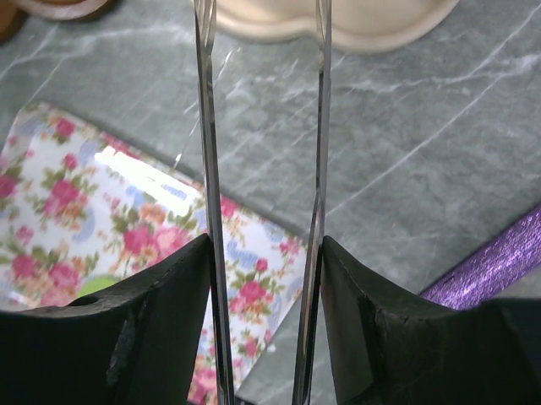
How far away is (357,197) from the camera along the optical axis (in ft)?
1.036

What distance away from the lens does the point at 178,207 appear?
0.314m

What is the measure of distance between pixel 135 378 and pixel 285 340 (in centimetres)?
30.4

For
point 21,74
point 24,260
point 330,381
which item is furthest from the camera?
point 330,381

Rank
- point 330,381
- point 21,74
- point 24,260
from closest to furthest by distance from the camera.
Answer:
point 21,74
point 24,260
point 330,381

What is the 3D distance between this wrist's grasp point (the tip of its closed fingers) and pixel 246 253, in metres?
0.180

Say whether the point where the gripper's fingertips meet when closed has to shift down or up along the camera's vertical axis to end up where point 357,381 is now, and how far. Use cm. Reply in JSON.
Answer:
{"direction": "down", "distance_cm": 2.4}

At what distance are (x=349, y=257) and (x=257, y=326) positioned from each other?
259mm

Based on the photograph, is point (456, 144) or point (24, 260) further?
point (24, 260)

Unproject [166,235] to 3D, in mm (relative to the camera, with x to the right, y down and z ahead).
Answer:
(-107, 34, 320)

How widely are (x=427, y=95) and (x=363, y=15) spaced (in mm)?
89

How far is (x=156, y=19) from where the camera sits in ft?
0.917

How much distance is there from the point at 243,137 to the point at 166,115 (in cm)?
7.2

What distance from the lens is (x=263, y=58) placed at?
28.7 cm

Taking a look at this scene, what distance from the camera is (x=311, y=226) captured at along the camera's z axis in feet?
1.048

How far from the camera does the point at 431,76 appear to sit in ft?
0.953

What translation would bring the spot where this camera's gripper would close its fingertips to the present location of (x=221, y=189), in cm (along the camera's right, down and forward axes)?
(-4.6, -2.9, 16.5)

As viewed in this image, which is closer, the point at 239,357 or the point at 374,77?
the point at 374,77

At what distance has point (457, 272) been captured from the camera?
0.316 meters

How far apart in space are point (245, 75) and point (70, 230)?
0.224m

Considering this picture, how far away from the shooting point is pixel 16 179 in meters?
0.308

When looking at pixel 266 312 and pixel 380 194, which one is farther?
pixel 266 312

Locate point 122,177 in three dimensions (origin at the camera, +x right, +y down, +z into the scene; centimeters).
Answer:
(-14.3, -2.2, 30.8)

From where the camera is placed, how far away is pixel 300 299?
339 millimetres

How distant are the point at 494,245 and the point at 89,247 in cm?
38.8

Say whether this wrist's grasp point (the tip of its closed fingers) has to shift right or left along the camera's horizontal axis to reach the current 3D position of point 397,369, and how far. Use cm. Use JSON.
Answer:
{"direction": "right", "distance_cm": 2.6}

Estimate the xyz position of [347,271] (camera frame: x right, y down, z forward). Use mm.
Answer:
(21, 21, 99)
